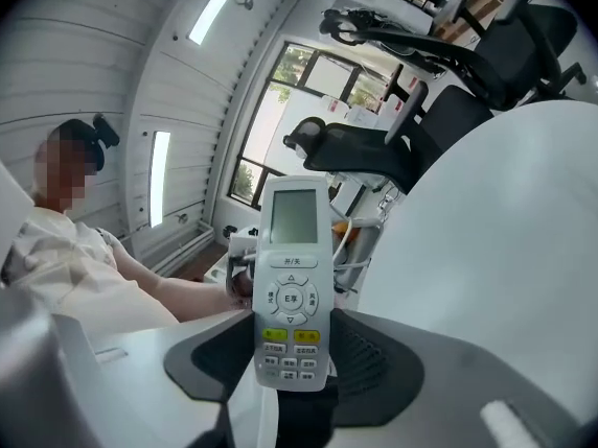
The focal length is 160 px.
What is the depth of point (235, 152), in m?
2.974
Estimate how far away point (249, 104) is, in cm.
243.6
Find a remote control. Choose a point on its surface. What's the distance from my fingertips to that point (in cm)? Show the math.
Where the fingertips would meet: at (284, 308), depth ≈ 10.7 cm
Remote control: at (294, 273), depth ≈ 9.2 cm
Forward = object depth - fingertip depth = 9.2 - 10.7 = -1.5 cm
Right of the fingertips ≈ 0.7 cm
Down from the fingertips ≈ -3.0 cm
Straight-line distance = √(forward² + right² + down²) = √((-1.5)² + 0.7² + (-3.0)²) = 3.4 cm
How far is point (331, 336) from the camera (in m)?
0.082
